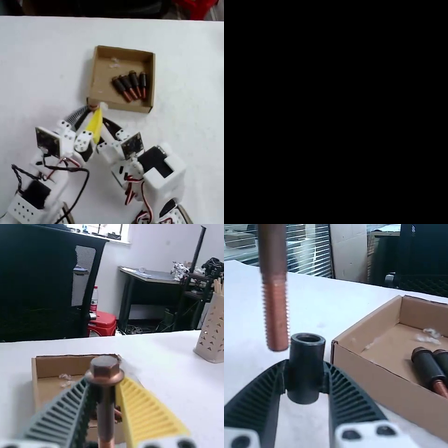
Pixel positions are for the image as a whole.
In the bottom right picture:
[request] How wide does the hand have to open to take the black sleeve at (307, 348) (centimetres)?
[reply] It measures about 2 centimetres.
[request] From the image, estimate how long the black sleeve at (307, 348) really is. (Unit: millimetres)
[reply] Roughly 42 millimetres at its longest.
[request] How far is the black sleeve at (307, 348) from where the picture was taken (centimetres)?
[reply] I'd say 11 centimetres.
